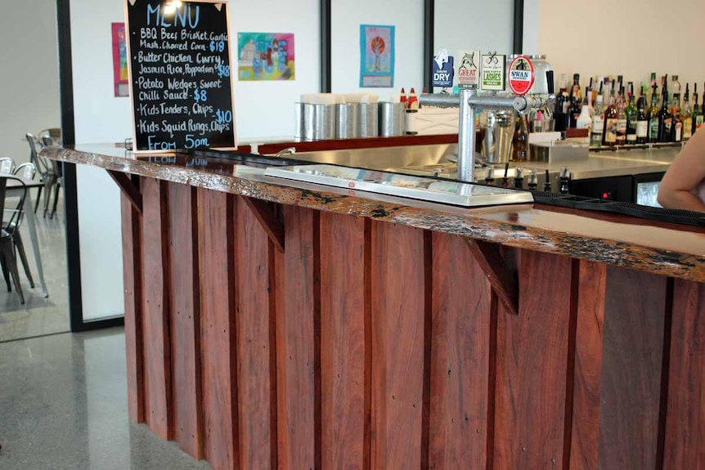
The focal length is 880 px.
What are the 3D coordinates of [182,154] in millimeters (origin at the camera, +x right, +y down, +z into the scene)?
(-647, -305, 3338)

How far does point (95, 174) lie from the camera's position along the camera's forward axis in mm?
5195

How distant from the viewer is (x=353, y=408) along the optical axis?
104 inches

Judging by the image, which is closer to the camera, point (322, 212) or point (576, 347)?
point (576, 347)

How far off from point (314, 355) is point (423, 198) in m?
0.85

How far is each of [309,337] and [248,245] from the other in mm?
455

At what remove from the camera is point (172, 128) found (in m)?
3.38

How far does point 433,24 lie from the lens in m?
6.18

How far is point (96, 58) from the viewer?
507 centimetres

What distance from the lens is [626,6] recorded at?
659cm

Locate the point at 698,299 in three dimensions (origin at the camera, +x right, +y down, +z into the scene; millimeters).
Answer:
(686, 128, 1735)

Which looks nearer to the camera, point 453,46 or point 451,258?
point 451,258

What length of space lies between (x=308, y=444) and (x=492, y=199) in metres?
1.20

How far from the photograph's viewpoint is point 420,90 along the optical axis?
6.28m

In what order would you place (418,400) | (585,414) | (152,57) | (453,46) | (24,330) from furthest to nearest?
(453,46) > (24,330) > (152,57) > (418,400) > (585,414)

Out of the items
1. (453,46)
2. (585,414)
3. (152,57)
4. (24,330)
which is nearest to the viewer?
(585,414)

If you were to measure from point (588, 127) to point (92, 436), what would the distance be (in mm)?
3781

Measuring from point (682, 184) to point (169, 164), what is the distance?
1.72 meters

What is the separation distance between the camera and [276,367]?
9.79 ft

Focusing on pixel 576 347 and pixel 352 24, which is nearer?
pixel 576 347

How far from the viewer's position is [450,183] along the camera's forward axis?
2.27 meters

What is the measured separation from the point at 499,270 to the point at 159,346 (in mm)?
1926

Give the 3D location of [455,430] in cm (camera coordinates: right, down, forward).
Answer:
(27, 52, 232)
